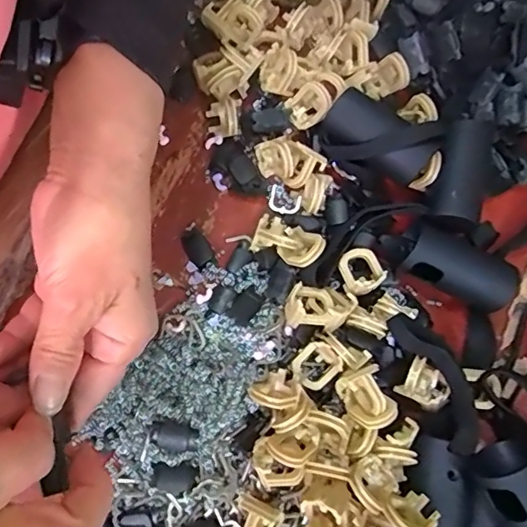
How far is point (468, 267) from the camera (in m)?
0.278
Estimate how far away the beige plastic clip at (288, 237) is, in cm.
28.7
